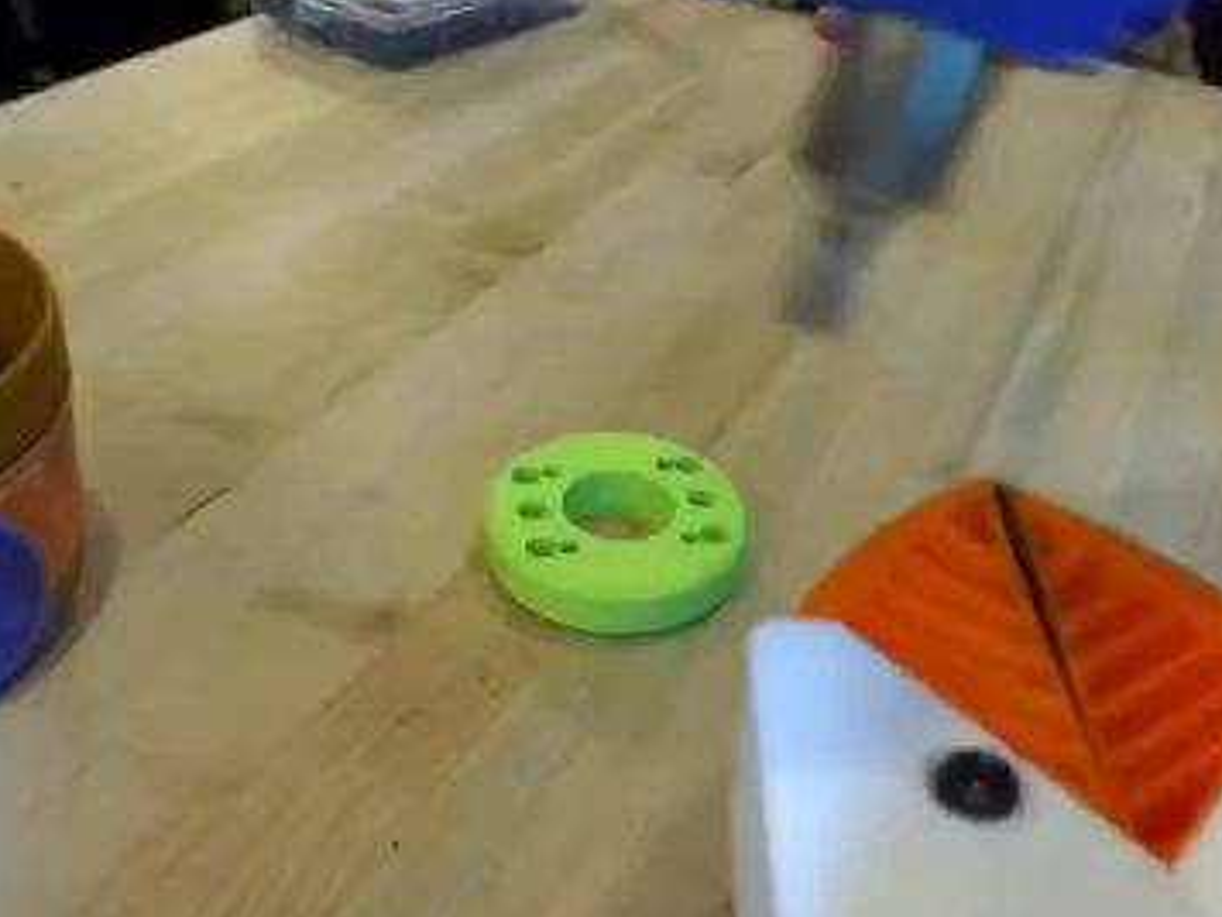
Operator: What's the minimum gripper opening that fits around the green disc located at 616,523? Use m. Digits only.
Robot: 0.084
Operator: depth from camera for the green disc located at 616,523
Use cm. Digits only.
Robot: 43.4
